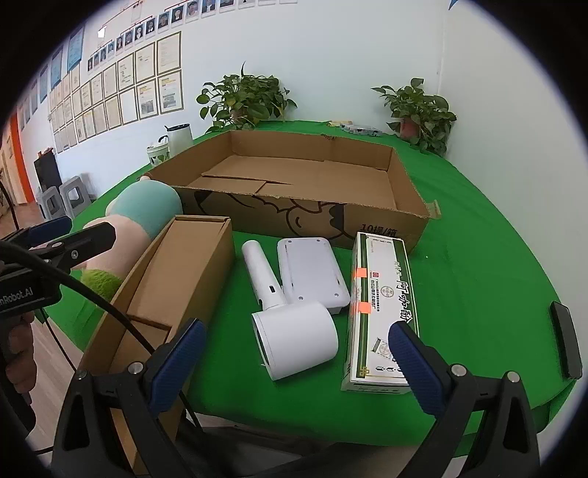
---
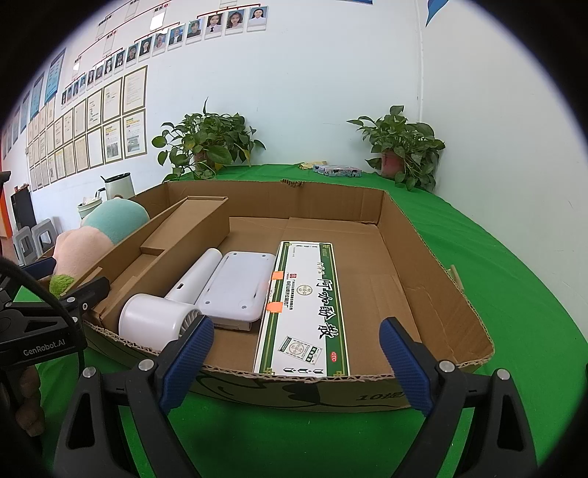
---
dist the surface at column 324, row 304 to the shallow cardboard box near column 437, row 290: 11.0 cm
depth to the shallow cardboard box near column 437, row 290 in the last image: 17.8 cm
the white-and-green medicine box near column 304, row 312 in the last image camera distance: 16.8 cm
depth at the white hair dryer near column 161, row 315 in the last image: 13.2 cm
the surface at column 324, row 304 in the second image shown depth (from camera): 17.7 cm
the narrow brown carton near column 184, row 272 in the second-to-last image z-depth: 18.3 cm
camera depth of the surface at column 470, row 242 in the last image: 42.3 cm
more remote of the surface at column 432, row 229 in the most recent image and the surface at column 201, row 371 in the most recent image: The surface at column 432, row 229 in the most recent image
